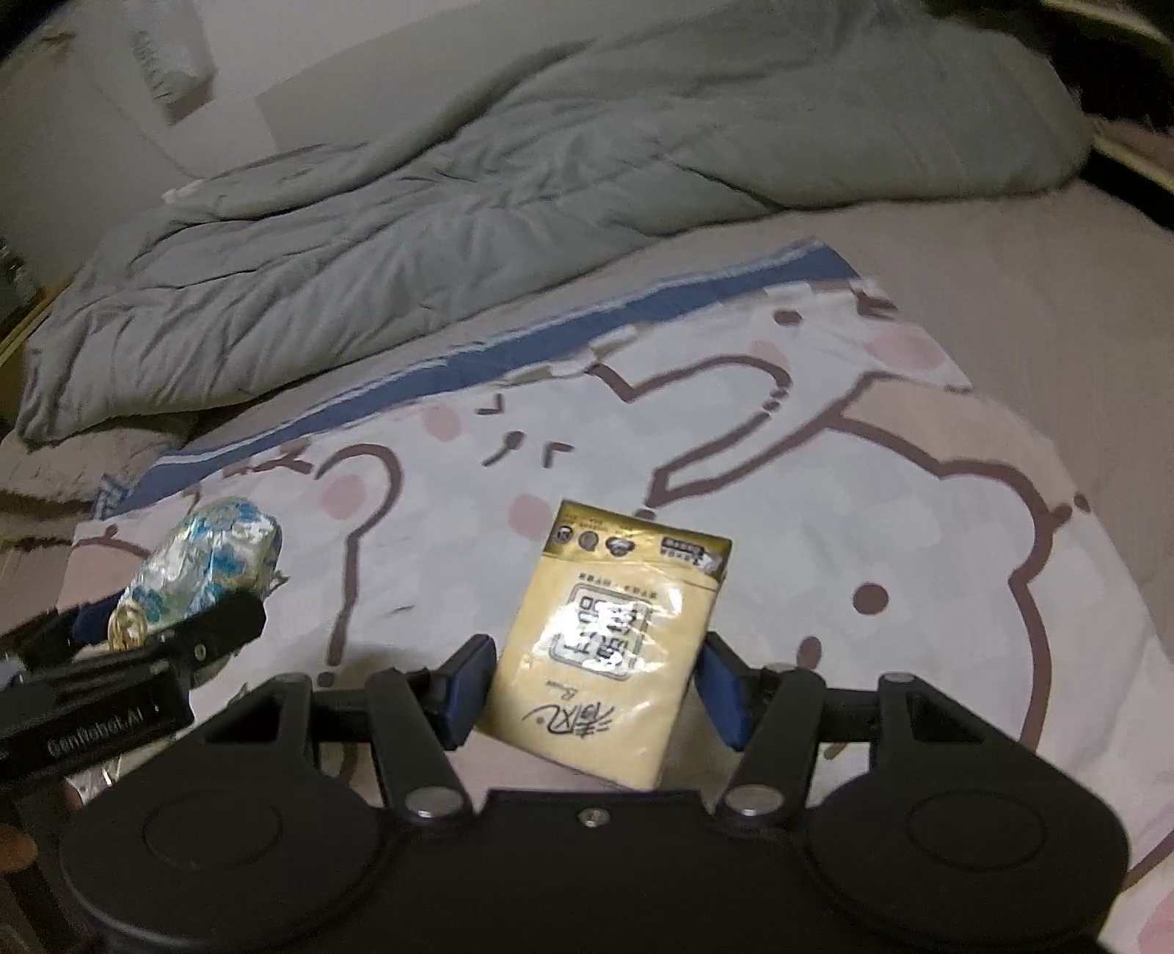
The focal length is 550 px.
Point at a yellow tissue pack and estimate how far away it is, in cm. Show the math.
Position in the image: (613, 617)
Endpoints: (564, 764), (643, 520)
Size in pixels = sqrt((643 - 564)^2 + (764 - 520)^2) = 256 px
Physical size: about 6.3 cm
Distance from the camera = focal length * physical size / size in pixels = 550 * 6.3 / 256 = 13.5 cm
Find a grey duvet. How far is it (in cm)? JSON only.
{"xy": [291, 266], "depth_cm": 58.2}
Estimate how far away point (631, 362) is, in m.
0.428
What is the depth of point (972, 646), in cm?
22.5
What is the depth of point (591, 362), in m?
0.443
